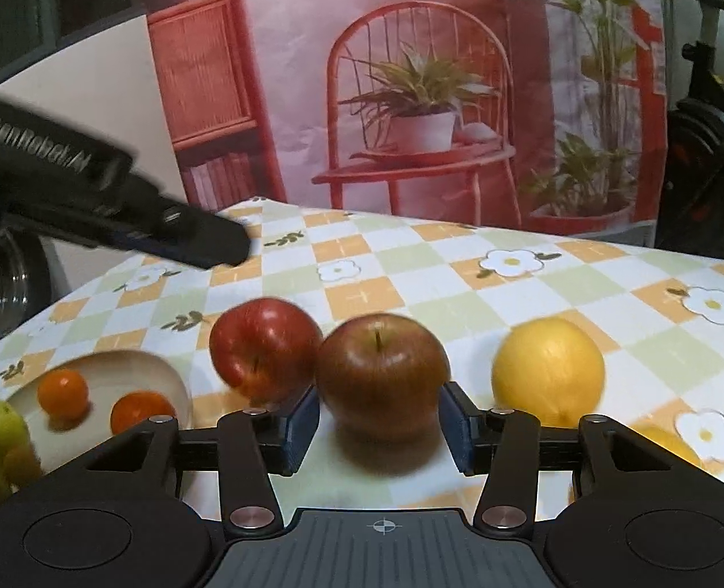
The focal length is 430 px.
Give the depth of the red apple seen at (263, 346) relative to the camera. No need to be exact.

9in.

Estimate how far from the lens the dark apple seen at (381, 378) is. No need to be exact.

7in.

If you measured straight from the red apple seen at (263, 346) to the printed backdrop seen at (399, 62) with a ruler, what would you get? No need to be exact.

30in.

Report the depth value at the printed backdrop seen at (399, 62). No need to be exact.

31in.

How much farther from the viewer is the point at (629, 249) than the point at (692, 269)? No need to be exact.

2in.

I want to know how far the point at (656, 234) is from the camera. No need to be exact.

43in.

Pick the nearer of the point at (352, 373) and the point at (520, 201).

The point at (352, 373).

